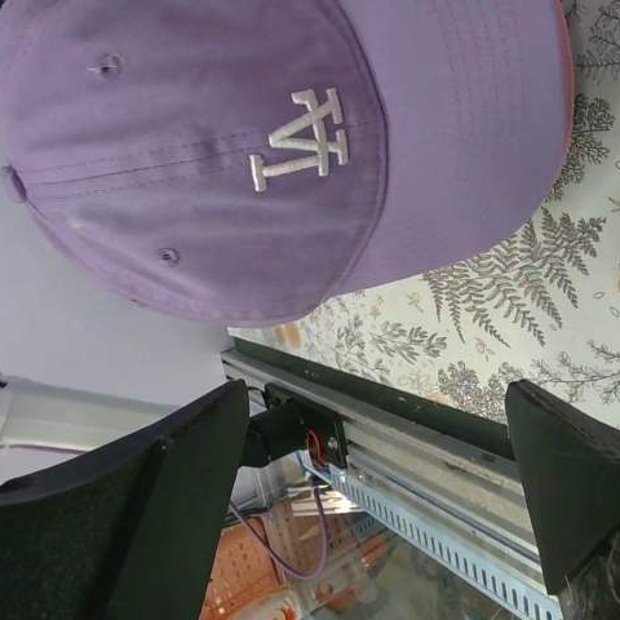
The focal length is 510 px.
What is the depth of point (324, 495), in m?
0.68
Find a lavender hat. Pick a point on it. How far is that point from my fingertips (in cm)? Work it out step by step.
Where the fingertips would meet: pixel (378, 379), depth: about 14.9 cm
Lavender hat: pixel (242, 162), depth: about 18.0 cm
Forward = object depth - fingertip depth = 18.0 - 14.9 = 3.1 cm
Right of the fingertips: about -4.9 cm
Down from the fingertips: about -7.3 cm
Straight-line distance = sqrt(forward^2 + right^2 + down^2) = sqrt(3.1^2 + (-4.9)^2 + (-7.3)^2) = 9.3 cm
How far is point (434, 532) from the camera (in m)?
0.48
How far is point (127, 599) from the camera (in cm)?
7.7
